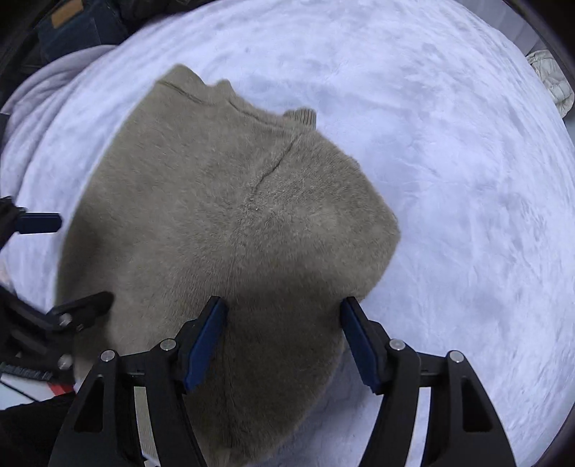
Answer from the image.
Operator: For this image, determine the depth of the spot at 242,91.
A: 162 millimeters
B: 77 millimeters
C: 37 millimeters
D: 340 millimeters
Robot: A
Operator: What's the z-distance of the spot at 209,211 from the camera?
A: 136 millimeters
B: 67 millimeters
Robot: A
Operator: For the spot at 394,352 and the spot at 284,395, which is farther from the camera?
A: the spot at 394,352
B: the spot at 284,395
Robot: B
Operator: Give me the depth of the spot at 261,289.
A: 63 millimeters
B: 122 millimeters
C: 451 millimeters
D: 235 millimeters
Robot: B
